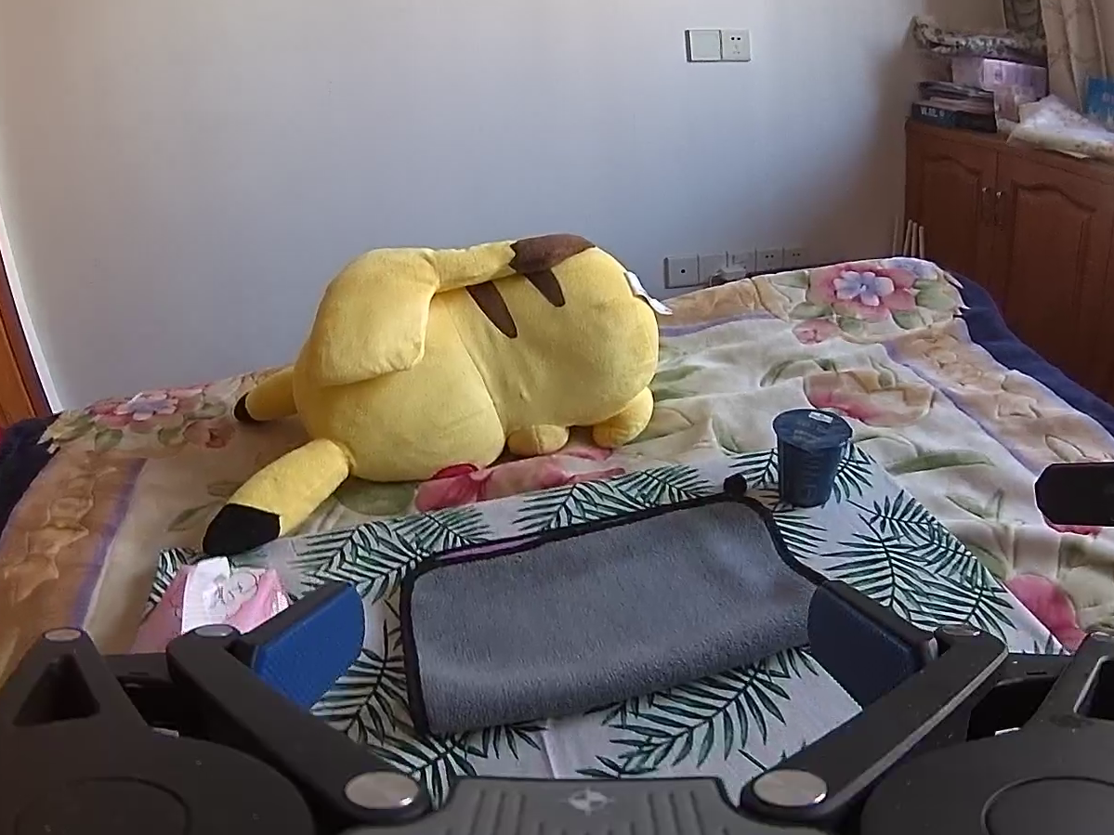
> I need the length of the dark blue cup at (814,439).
around 0.085 meters
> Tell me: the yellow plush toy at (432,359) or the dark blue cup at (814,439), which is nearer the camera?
It looks like the dark blue cup is nearer.
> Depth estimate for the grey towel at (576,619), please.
Estimated at 0.466 meters.
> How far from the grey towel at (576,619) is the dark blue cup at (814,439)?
Straight line: 0.246 meters.
